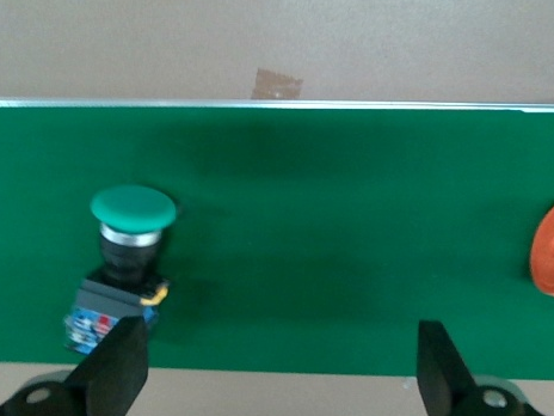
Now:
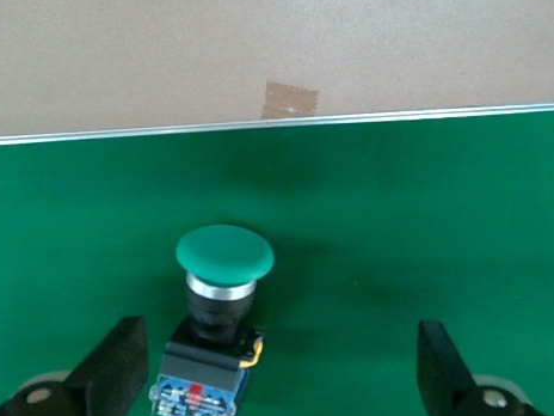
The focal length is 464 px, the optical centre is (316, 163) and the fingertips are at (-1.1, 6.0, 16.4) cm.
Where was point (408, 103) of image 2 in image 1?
[381, 95]
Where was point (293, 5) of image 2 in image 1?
[285, 3]
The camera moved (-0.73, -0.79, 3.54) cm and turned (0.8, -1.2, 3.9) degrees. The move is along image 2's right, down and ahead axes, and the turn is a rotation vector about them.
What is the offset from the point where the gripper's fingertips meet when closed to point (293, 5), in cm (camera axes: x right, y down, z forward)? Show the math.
In image 1: (285, 3)
Lens distortion: small, but the parallax is too slight for a reliable depth
Estimated depth: about 24.8 cm
Right of the camera = (x - centre x) * depth / focal length = (293 - 316) * 24.8 / 464 = -1.2 cm
Down from the camera = (y - centre y) * depth / focal length = (5 - 163) * 24.8 / 464 = -8.4 cm
Offset = (right, down, depth) - fingertips = (-1.2, -8.4, 24.8) - (-1.1, 6.0, 16.4) = (-0.1, -14.4, 8.4) cm
Would closing now pinch that exact spot? no
